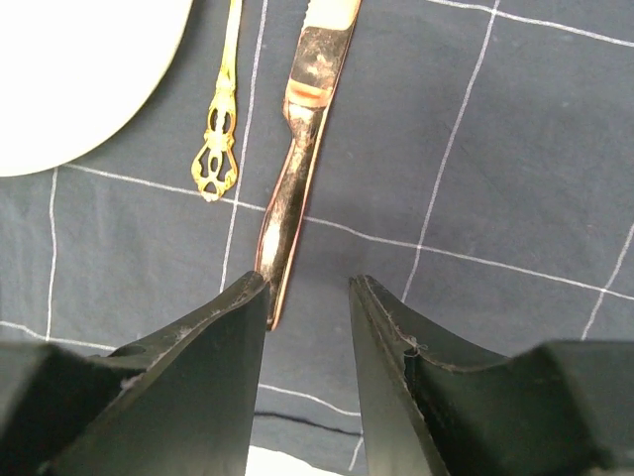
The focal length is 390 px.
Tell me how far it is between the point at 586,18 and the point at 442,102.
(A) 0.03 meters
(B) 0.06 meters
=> B
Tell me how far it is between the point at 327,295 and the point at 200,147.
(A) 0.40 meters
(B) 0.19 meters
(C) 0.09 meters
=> C
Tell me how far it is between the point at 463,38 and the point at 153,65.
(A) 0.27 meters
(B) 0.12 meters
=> B
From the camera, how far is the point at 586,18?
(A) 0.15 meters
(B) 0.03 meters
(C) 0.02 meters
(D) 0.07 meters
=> A
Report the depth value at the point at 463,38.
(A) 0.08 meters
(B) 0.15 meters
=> B
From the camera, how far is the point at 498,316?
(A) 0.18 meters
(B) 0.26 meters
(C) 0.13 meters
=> A
